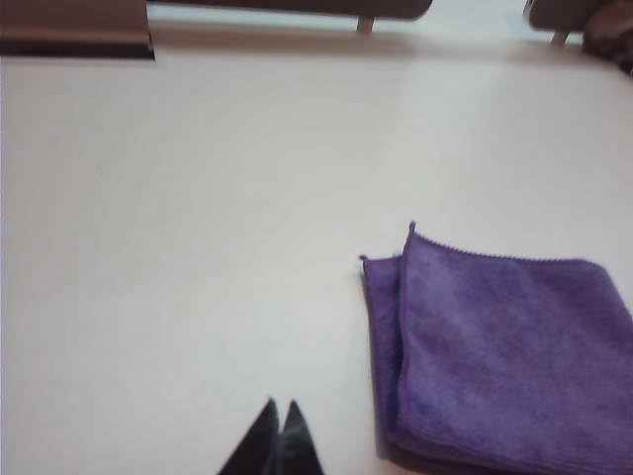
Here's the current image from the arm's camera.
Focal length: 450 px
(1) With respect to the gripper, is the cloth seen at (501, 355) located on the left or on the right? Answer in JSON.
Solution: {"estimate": "right"}
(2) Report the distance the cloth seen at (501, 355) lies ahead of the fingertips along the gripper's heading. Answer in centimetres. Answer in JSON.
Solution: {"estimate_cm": 12.0}
